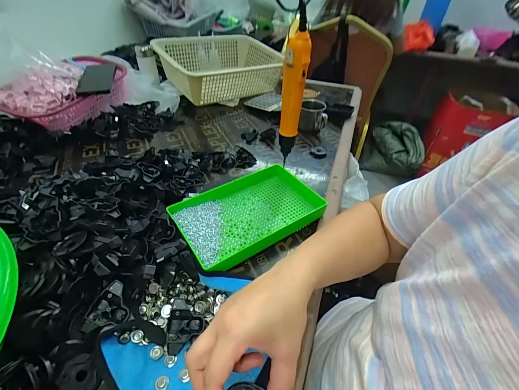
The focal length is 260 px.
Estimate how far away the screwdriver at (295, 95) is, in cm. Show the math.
Edges: (305, 30), (283, 165)
True span across the view ≈ 23.0 cm
Span in the image = √((305 - 283)² + (165 - 30)²) = 137 px
Depth = focal length · true span / span in the image = 260 · 23.0 / 137 = 43.6 cm
